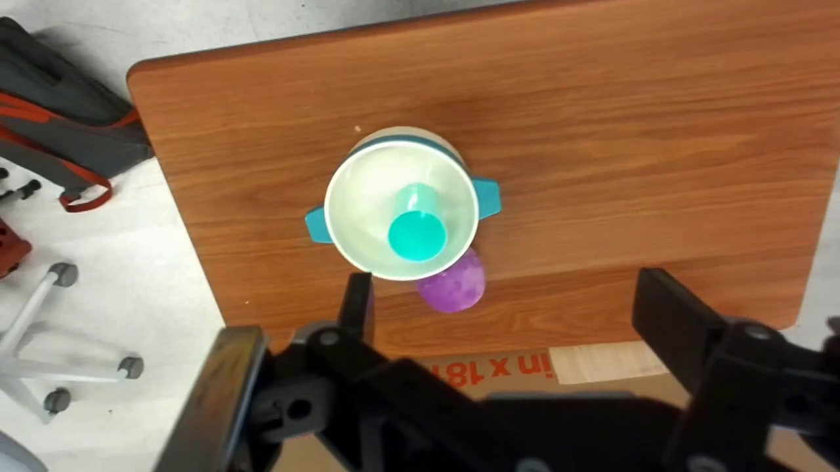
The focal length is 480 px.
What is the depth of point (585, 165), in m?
0.425
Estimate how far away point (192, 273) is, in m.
1.388
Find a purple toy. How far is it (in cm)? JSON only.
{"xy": [450, 290], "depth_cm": 42.7}
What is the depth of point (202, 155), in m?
0.433
